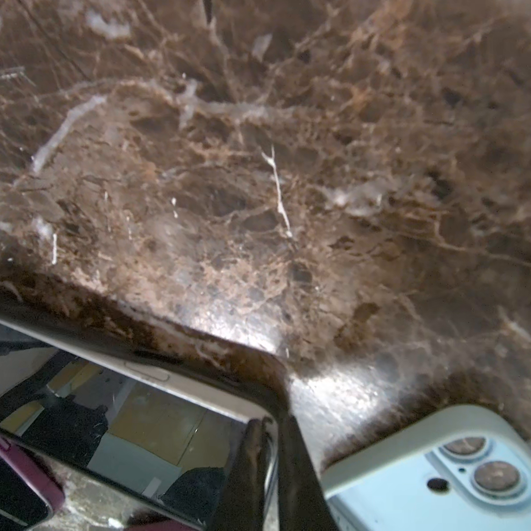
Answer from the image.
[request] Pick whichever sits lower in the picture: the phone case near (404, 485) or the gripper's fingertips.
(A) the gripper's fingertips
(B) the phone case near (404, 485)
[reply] B
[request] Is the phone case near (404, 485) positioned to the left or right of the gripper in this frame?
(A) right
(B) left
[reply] A
